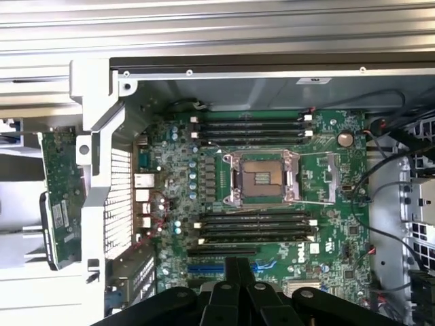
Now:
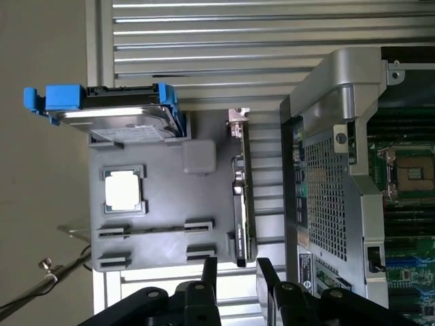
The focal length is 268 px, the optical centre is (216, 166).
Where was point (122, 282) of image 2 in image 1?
out of view
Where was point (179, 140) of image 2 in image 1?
[11, 146]
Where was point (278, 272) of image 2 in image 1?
hidden
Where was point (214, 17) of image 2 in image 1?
[71, 21]
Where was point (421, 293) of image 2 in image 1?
hidden
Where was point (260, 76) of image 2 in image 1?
hidden
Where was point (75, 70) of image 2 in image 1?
hidden
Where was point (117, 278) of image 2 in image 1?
out of view
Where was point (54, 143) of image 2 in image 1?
hidden
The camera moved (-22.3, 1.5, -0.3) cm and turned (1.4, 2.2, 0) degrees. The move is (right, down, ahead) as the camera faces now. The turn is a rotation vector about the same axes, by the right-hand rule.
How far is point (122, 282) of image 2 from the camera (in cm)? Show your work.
Same point in image 1: out of view, so can't triangulate
Depth ≈ 36.0 cm
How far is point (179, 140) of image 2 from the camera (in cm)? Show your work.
Same point in image 1: (11, 146)
Lens distortion: small
Without the rotation = (11, 146) rotated by (-1.4, -2.2, 0) degrees = (-5, 152)
Shift in x = -5 - 179 = -184 px
Pixels from centre = -5 - 216 = -221 px
Depth = (focal length * move right - pixels from centre * move ahead) / shift = (268 * (-22.3) - (-221) * (-0.3)) / (-184) = (-5976.4 - 66.3) / (-184) = -6042.7 / (-184) = 32.8 cm
